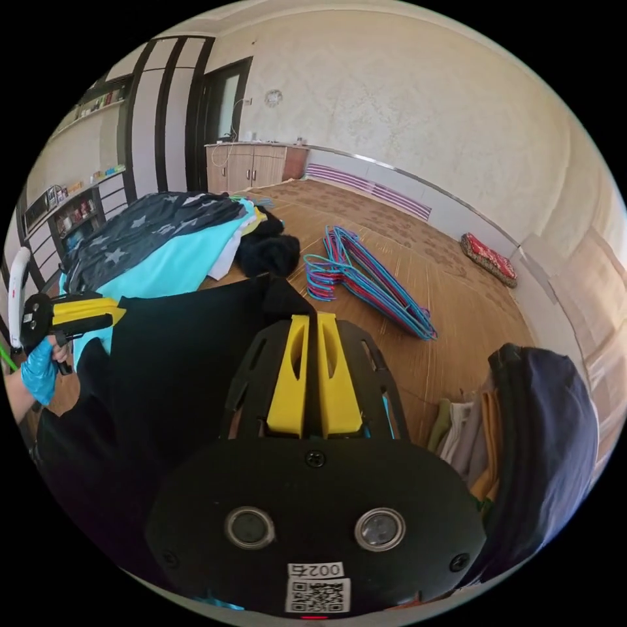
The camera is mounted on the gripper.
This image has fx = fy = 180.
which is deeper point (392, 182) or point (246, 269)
point (392, 182)
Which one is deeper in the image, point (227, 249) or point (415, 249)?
point (415, 249)
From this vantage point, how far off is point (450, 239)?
1.5 m
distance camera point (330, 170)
1.7 m
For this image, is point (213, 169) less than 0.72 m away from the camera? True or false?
false
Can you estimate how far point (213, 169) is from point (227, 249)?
2.4 m
